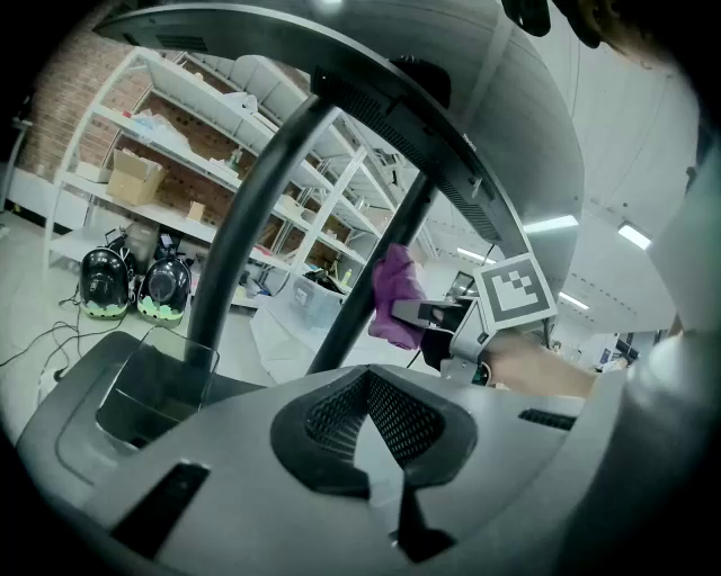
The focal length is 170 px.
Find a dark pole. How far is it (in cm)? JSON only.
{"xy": [407, 223], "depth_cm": 25.2}
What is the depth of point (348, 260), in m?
2.550
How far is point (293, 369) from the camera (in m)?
0.851
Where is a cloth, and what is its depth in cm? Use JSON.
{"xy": [394, 272], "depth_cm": 24.6}
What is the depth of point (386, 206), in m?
2.246
